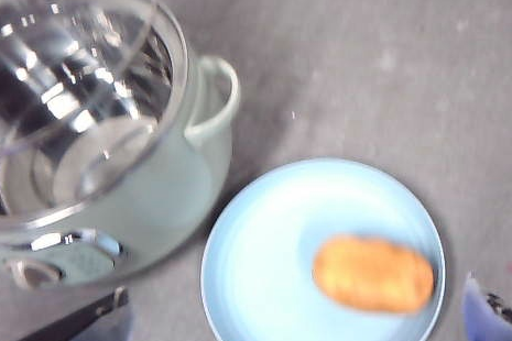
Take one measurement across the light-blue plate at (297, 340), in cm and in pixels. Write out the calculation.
Actual span ~ 19.8 cm
Opposite edges: (202, 276), (444, 276)
Span in the image = 444 - 202 = 242 px
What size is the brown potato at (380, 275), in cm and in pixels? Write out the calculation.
Actual span ~ 9.0 cm
Opposite edges: (313, 268), (433, 281)
Span in the image = sqrt((433 - 313)**2 + (281 - 268)**2) = 121 px
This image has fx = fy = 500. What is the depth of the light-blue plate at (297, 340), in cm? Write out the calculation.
Distance from the camera = focal length * actual span / span in the image = 500 * 19.8 / 242 = 40.9 cm
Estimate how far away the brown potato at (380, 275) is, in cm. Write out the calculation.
Distance from the camera = focal length * actual span / span in the image = 500 * 9.0 / 121 = 37.2 cm
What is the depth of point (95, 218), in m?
0.346
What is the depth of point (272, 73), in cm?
52.7
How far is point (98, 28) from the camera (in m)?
0.439
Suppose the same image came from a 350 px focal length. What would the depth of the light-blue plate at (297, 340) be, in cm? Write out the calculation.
Distance from the camera = focal length * actual span / span in the image = 350 * 19.8 / 242 = 28.6 cm
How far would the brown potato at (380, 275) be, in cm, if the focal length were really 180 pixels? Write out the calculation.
Distance from the camera = focal length * actual span / span in the image = 180 * 9.0 / 121 = 13.4 cm
